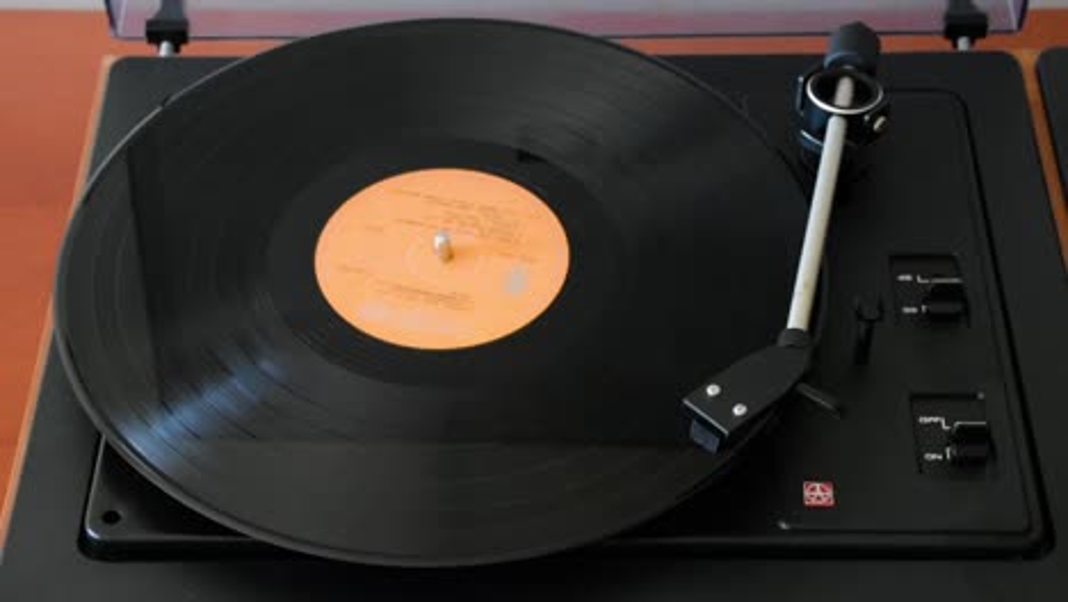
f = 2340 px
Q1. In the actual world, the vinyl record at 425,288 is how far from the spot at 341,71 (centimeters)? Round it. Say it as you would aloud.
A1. Eleven centimetres

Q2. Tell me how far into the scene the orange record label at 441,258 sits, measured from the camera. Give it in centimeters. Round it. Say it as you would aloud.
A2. Ninety-three centimetres

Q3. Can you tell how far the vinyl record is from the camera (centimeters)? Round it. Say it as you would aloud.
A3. Ninety-two centimetres

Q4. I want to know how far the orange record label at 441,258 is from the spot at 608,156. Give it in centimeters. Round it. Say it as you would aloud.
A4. Eight centimetres

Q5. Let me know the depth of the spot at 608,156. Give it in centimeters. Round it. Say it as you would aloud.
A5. Ninety-four centimetres

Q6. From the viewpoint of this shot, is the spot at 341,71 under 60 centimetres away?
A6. No

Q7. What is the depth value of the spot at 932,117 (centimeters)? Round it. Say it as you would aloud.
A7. Ninety-nine centimetres

